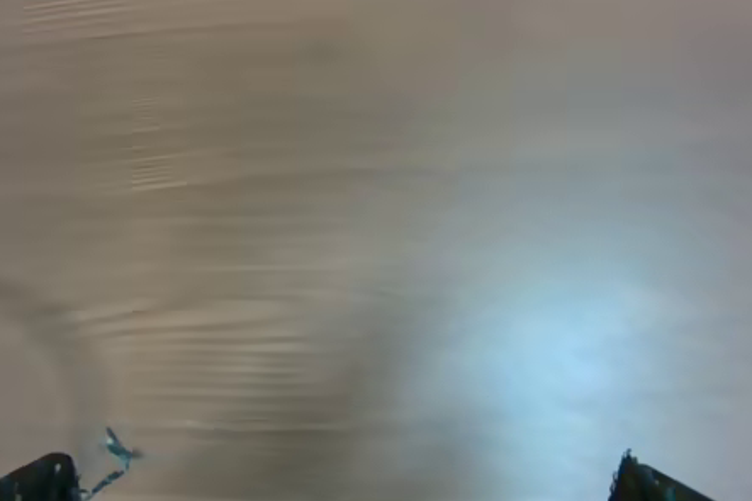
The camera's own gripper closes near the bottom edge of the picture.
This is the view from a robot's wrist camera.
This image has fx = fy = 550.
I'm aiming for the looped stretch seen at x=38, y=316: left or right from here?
left
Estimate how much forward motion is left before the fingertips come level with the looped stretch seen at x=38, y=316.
10.3 inches
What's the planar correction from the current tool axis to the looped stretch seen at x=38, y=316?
left: 8.5 inches; down: 4.4 inches
